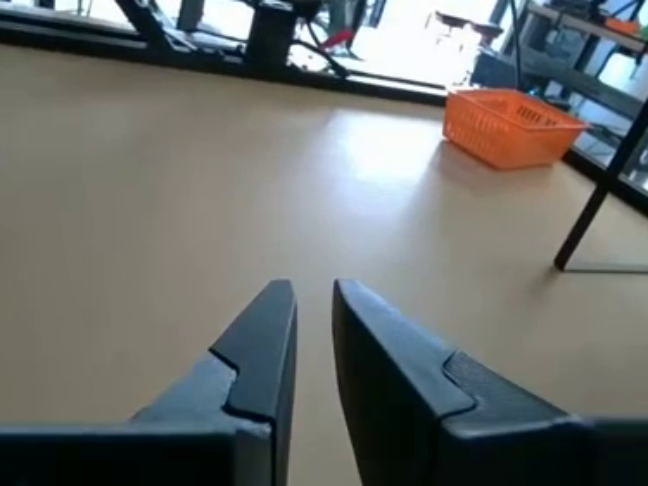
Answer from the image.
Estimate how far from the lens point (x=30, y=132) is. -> approximately 0.413 m
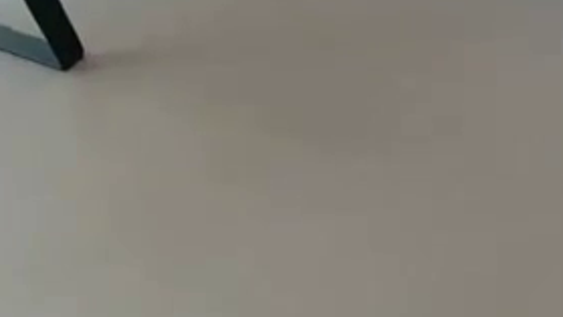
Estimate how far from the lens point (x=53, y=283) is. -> approximately 0.189 m
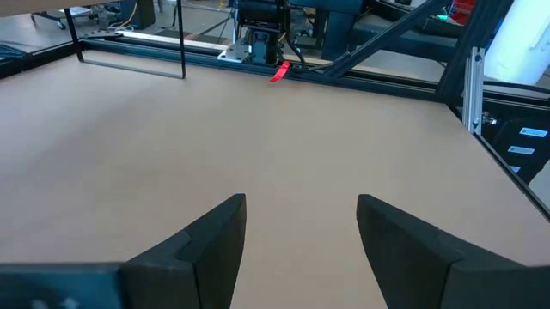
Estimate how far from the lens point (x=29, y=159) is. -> approximately 0.293 m
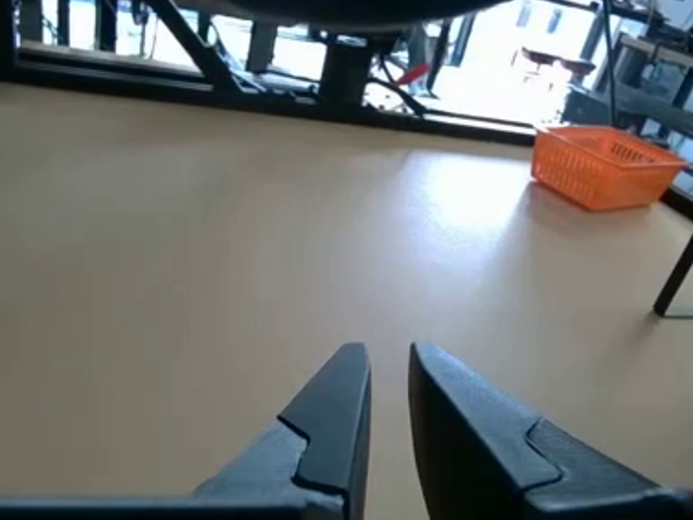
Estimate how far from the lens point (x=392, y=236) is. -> approximately 0.474 m
